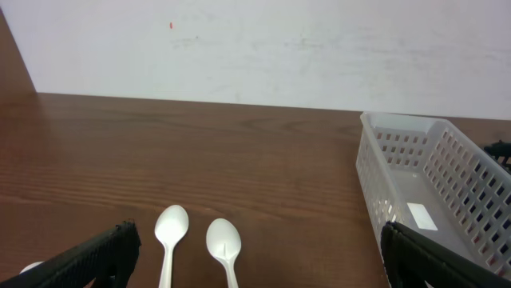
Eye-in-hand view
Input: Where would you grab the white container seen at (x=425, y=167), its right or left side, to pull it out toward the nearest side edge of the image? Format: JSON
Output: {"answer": "right"}
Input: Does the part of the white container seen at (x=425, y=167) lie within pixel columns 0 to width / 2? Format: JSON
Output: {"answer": "no"}
